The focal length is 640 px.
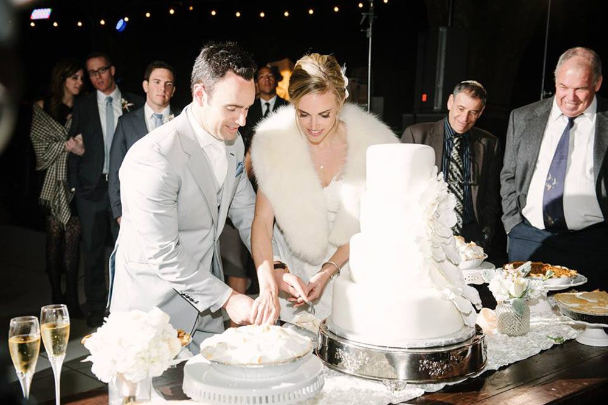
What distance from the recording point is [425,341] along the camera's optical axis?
5.81 feet

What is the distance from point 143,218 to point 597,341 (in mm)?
1659

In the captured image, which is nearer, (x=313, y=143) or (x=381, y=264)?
(x=381, y=264)

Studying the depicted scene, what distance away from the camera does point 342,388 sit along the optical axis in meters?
1.79

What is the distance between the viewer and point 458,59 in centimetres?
672

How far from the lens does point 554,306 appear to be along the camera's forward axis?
277 centimetres

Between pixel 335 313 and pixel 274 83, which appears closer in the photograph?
pixel 335 313

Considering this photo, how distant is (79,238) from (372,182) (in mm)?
3964

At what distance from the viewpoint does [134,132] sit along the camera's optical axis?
4676 mm

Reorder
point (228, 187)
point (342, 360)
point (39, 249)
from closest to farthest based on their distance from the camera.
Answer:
point (342, 360), point (228, 187), point (39, 249)

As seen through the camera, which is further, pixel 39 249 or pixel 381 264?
pixel 39 249

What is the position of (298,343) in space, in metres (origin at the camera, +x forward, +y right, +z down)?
(1.60, -0.01, 0.35)

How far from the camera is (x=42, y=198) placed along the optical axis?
5219mm

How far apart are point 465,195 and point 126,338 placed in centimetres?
346

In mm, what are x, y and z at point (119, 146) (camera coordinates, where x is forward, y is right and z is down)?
(4711, -1355, -411)

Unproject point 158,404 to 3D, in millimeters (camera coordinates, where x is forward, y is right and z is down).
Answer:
(1306, -296, 410)

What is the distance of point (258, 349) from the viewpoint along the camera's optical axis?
1.56 meters

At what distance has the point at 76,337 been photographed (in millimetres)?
4605

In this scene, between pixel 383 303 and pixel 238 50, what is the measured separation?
98cm

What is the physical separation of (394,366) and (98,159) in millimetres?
3875

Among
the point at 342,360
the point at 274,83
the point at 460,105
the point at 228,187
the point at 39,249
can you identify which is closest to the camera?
the point at 342,360

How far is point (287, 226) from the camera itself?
2676 mm

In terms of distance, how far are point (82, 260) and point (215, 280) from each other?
19.3 ft
